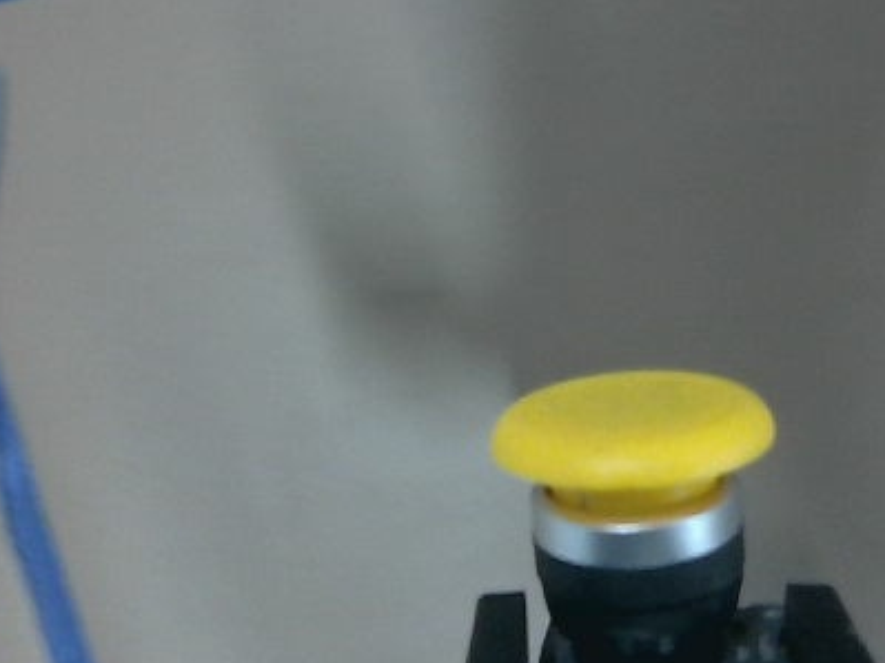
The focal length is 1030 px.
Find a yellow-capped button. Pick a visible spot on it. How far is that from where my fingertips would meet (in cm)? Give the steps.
Where the fingertips would meet: at (653, 652), depth ≈ 16.0 cm
Yellow-capped button: at (631, 429), depth ≈ 14.4 cm
Forward = object depth - fingertip depth = 14.4 - 16.0 = -1.6 cm
Right of the fingertips ≈ -0.4 cm
Down from the fingertips ≈ -3.7 cm
Distance = √(forward² + right² + down²) = √((-1.6)² + (-0.4)² + (-3.7)²) = 4.1 cm
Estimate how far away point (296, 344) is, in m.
0.215
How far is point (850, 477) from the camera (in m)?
0.219
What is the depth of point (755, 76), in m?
0.206
